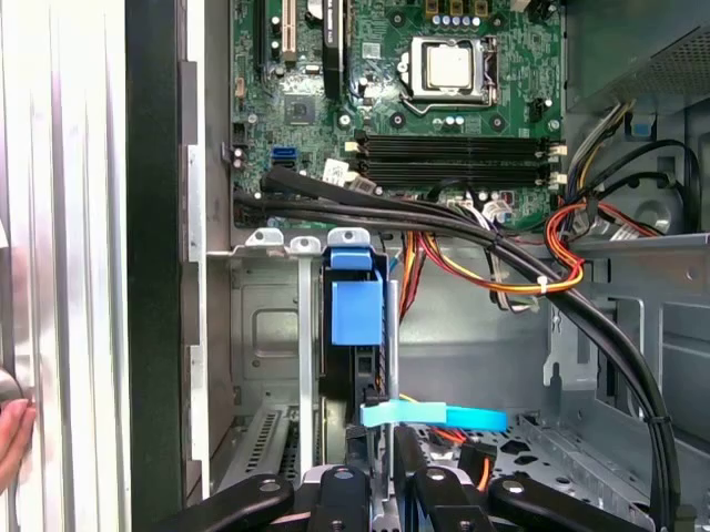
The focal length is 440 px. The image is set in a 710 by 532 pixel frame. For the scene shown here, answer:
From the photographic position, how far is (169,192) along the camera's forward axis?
0.159m

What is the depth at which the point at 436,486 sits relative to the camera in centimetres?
10.3

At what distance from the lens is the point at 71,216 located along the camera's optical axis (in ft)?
1.068

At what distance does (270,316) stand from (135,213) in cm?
18.3

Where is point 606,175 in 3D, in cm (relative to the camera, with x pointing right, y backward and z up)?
(18.2, -31.7, 7.0)

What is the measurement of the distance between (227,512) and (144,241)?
4.06 inches

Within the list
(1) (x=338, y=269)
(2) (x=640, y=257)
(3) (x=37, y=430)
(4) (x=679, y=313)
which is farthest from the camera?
(3) (x=37, y=430)

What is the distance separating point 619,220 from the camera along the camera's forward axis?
0.293 meters

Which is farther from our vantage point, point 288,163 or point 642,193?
point 642,193

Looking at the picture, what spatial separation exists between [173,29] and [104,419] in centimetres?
29.3

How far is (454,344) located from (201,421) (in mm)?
223

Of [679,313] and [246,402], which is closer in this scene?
[679,313]

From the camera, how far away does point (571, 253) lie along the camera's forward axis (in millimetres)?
313

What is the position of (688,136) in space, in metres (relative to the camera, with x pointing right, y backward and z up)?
(0.264, -0.344, 0.107)

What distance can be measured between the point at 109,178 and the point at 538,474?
35.6 centimetres

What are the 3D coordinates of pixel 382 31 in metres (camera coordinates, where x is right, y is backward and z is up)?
(0.020, -0.321, 0.177)

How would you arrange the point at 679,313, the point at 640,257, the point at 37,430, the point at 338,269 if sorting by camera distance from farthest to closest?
the point at 37,430 > the point at 679,313 > the point at 640,257 > the point at 338,269

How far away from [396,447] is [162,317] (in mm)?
94

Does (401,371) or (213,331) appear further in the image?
(401,371)

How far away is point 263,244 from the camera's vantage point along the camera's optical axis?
178 mm

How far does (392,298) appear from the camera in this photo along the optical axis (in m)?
0.191

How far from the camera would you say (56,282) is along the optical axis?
32.6 cm

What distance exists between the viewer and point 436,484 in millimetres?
103
